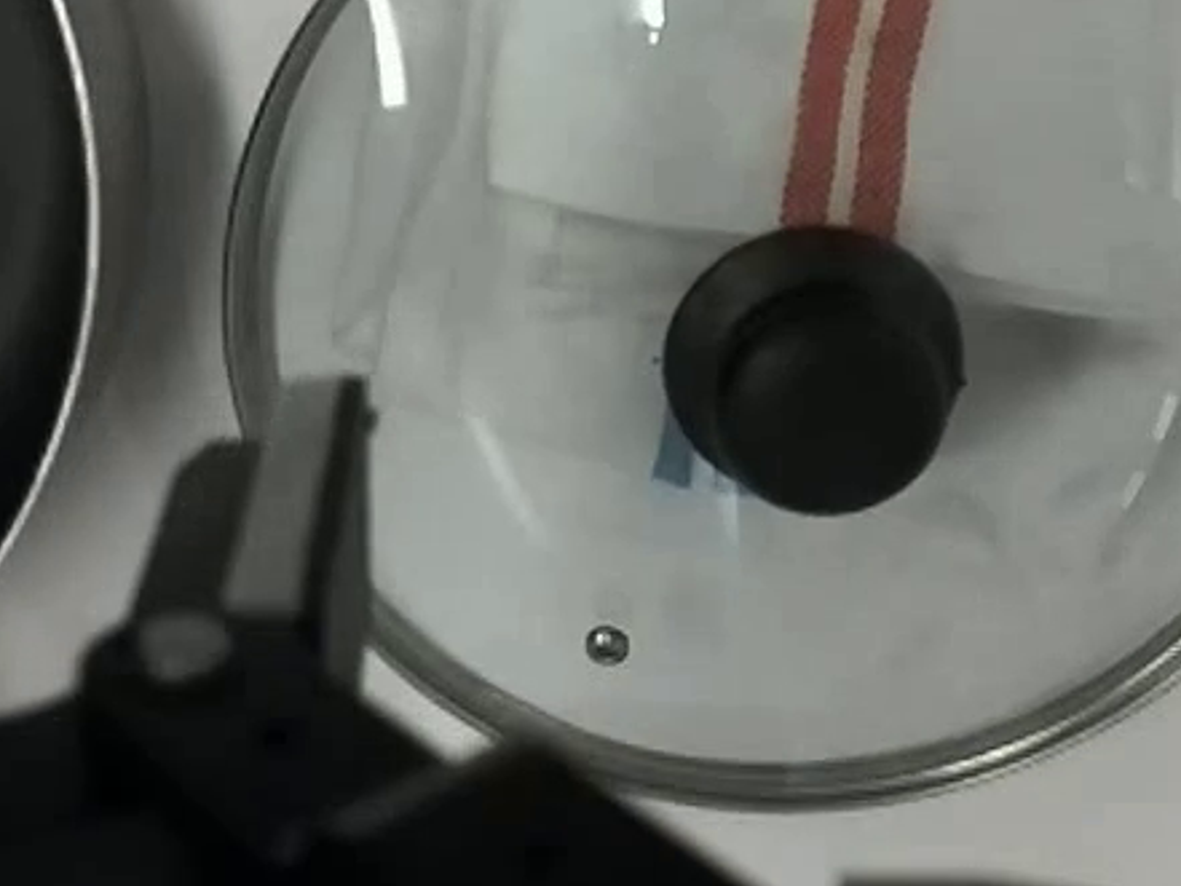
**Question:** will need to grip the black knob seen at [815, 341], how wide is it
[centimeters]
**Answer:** About 6.1 centimeters.

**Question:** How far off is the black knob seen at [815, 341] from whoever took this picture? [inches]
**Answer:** About 15.8 inches.

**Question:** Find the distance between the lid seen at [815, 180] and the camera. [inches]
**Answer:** About 16.5 inches.

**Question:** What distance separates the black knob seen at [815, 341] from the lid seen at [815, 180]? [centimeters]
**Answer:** About 3.9 centimeters.

